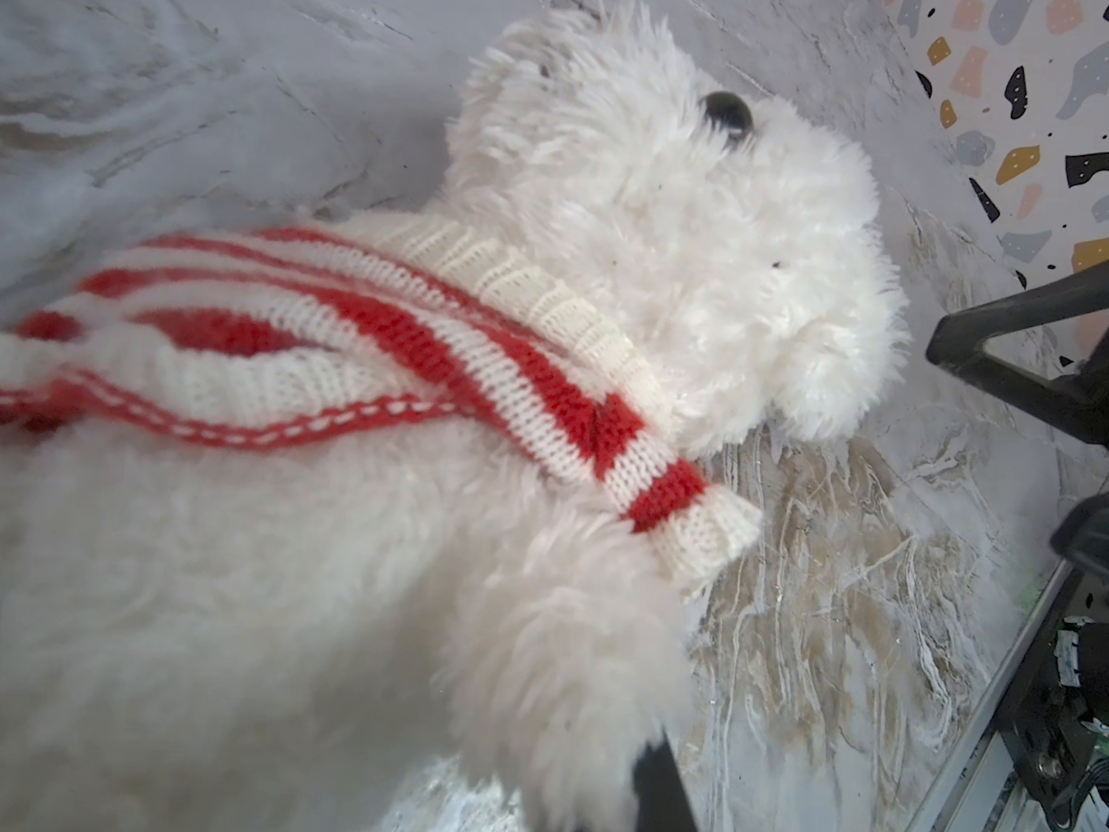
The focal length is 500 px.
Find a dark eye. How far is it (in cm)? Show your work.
Location: (726, 109)
Edge pixels: (710, 94), (747, 135)
Size in pixels = √((747 - 710)² + (135 - 94)²) = 55 px
Actual size ≈ 1.3 cm
Depth = focal length × actual size / size in pixels = 500 × 1.3 / 55 = 11.8 cm
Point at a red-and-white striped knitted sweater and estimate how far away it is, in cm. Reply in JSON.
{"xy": [283, 338], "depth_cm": 8.2}
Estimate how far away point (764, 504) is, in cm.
26.4
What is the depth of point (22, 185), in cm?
15.4
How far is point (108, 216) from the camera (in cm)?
16.1
